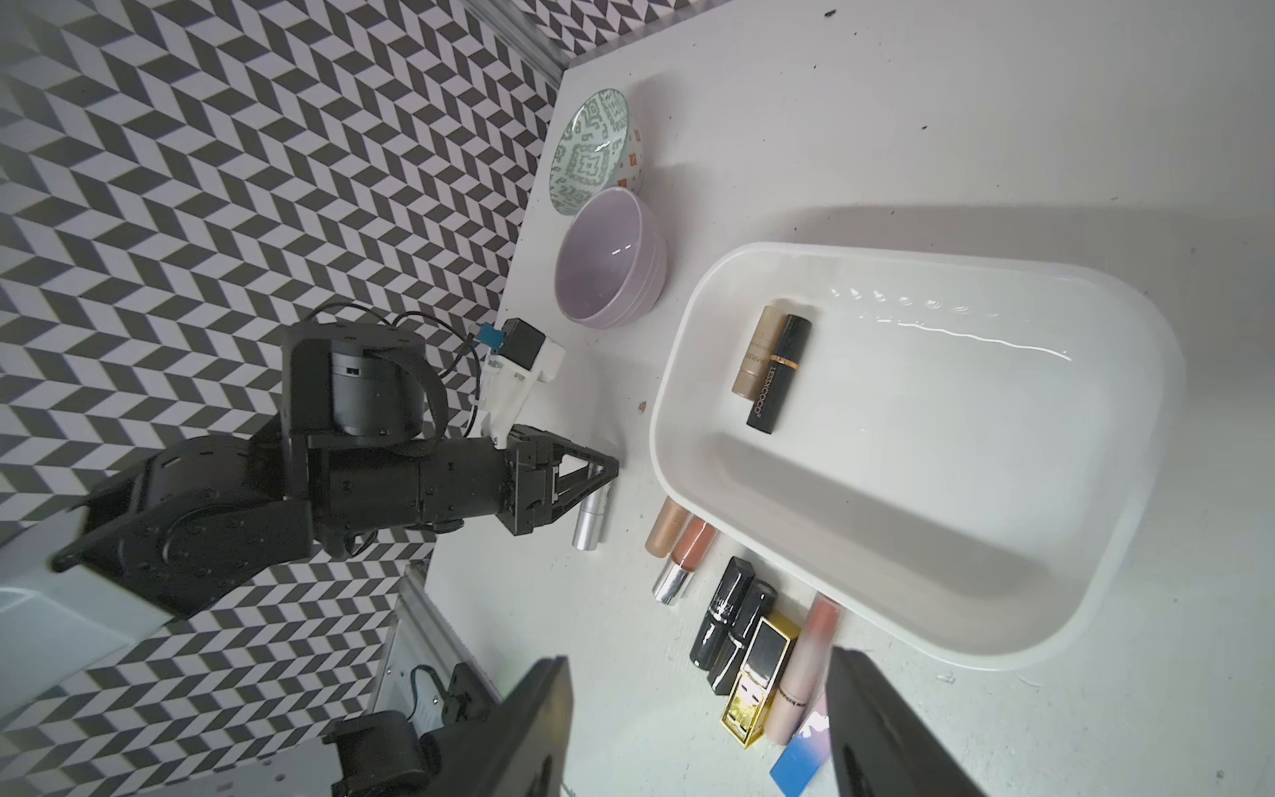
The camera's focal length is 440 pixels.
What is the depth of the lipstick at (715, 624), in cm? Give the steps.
Physical size ≈ 7.6 cm
Edges: (697, 666), (745, 560)
Size in the image = √((745 - 697)² + (666 - 560)²) = 116 px
Distance from the camera = focal length × physical size / size in the image = 440 × 7.6 / 116 = 28.8 cm
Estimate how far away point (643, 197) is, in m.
0.44
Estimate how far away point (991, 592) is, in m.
0.23
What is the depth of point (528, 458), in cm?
33.9
